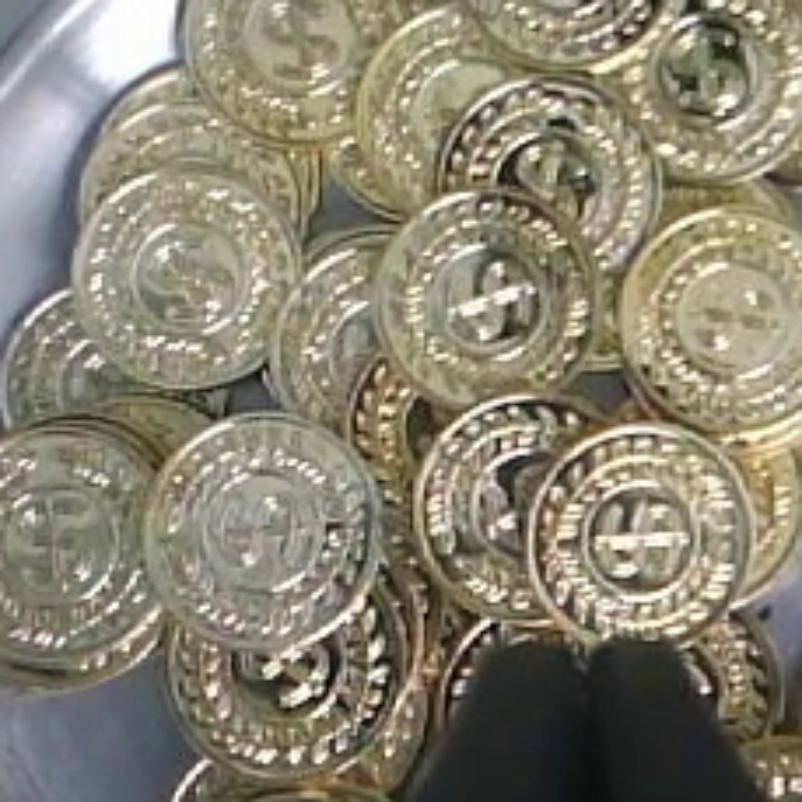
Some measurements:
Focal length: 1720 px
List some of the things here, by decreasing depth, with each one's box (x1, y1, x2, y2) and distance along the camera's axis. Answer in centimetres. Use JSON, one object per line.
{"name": "gold coin", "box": [70, 165, 301, 389], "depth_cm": 25.8}
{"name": "gold coin", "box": [438, 77, 662, 273], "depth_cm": 25.7}
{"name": "gold coin", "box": [266, 228, 389, 431], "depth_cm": 25.6}
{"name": "gold coin", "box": [371, 189, 595, 406], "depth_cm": 25.4}
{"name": "gold coin", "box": [410, 396, 595, 623], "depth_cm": 25.0}
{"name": "gold coin", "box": [140, 413, 382, 651], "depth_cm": 24.9}
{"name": "gold coin", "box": [525, 424, 756, 641], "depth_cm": 24.8}

